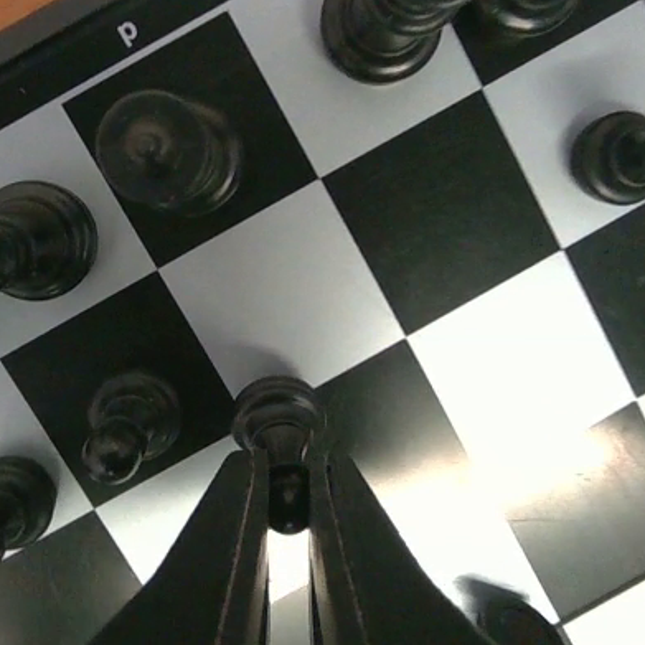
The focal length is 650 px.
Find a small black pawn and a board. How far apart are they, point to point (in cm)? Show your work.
Small black pawn: at (28, 248), depth: about 8.9 cm
Board: at (563, 380), depth: about 11.6 cm
Offset in the image plane: about 8.9 cm
Depth offset = 11.6 - 8.9 = 2.7 cm
Distance = sqrt(offset in the image plane^2 + depth offset^2) = sqrt(8.9^2 + 2.7^2) = 9.3 cm
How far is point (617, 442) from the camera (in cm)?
11.7
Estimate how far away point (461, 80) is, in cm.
10.9
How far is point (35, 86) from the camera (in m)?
0.106
